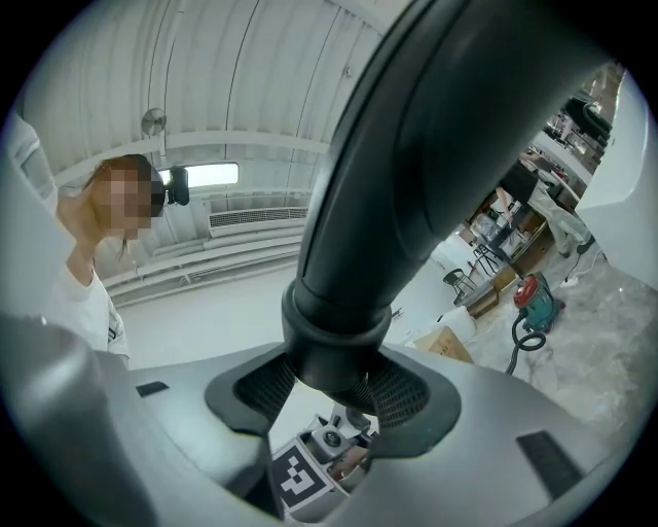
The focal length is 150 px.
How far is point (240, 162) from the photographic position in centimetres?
127.3

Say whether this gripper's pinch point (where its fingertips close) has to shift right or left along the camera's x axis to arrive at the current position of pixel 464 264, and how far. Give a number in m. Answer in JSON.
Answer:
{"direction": "right", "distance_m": 5.023}

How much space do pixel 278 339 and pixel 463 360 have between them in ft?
6.26

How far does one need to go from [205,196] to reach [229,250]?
66.6 cm

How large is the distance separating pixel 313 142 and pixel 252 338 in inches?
88.19

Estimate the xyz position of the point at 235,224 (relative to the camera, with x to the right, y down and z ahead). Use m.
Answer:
(-1.060, -0.452, 1.532)

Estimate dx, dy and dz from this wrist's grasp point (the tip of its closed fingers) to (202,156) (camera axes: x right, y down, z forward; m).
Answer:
(-1.214, -1.076, 0.919)

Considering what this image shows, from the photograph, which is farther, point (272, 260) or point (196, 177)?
point (272, 260)

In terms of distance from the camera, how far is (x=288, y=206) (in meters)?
2.02

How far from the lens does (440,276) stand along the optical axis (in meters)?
3.62

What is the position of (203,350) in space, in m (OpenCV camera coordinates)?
(-1.391, 0.916, 1.268)

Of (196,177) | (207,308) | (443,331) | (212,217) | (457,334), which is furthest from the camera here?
(457,334)

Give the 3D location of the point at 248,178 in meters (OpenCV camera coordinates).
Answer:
(-0.913, -0.953, 1.451)

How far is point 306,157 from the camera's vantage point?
1.62 m

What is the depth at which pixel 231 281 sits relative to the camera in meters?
1.89

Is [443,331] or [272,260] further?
[272,260]

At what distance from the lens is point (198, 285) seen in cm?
161.4

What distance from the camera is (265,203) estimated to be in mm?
1804

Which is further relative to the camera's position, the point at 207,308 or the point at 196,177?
the point at 207,308

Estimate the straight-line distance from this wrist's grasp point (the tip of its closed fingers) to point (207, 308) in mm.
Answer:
2149

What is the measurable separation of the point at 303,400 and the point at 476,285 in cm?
419.5

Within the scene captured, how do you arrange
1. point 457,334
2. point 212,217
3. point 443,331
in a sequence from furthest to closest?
1. point 457,334
2. point 212,217
3. point 443,331

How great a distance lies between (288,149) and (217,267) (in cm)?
158.3

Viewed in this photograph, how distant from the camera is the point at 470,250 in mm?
5929

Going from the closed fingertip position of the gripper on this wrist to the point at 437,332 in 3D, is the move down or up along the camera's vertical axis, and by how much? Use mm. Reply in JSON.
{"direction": "down", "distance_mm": 609}

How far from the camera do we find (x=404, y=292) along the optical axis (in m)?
2.74

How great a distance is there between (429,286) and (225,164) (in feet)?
12.95
